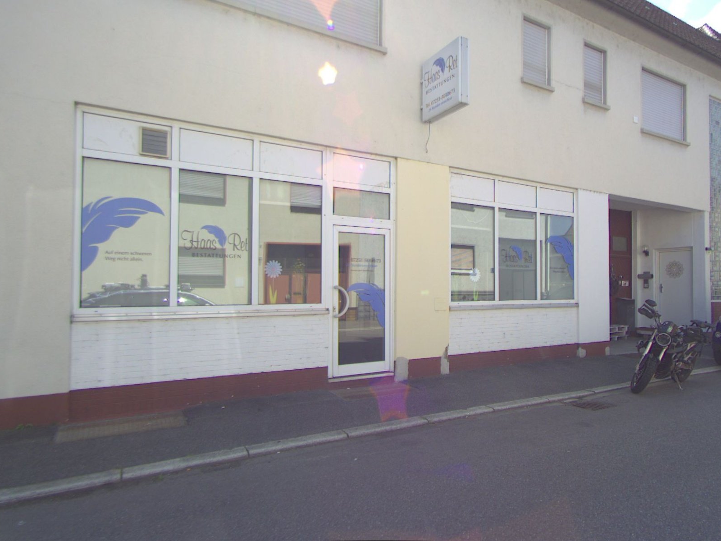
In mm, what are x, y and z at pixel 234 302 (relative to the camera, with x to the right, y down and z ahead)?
(-1627, 396, 5845)

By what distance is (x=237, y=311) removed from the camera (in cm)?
577

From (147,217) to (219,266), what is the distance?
38.2 inches

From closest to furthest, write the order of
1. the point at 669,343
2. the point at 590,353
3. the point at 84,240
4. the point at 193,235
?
1. the point at 84,240
2. the point at 193,235
3. the point at 669,343
4. the point at 590,353

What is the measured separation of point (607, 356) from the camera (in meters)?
8.67

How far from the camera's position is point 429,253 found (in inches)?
278

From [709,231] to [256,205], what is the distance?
39.5ft

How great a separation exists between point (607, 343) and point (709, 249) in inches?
161

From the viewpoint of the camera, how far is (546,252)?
8.65 metres

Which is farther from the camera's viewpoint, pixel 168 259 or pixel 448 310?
pixel 448 310

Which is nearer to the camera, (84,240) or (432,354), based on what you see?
(84,240)

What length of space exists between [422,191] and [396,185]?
443 millimetres

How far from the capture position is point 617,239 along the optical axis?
12.6 metres

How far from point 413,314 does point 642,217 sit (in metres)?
9.34

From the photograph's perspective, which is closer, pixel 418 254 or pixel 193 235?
pixel 193 235

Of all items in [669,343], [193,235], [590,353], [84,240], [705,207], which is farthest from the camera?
[705,207]

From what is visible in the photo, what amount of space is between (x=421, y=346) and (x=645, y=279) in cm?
892

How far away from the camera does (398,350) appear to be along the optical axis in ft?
22.3

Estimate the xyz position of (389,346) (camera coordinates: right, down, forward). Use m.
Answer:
(0.45, 1.11, 6.75)

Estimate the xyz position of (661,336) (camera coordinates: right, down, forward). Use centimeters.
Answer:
(436, 92, 620)

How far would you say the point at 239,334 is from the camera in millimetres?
5773

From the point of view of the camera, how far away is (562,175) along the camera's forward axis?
28.2 feet

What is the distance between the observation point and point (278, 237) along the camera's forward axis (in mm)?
12684
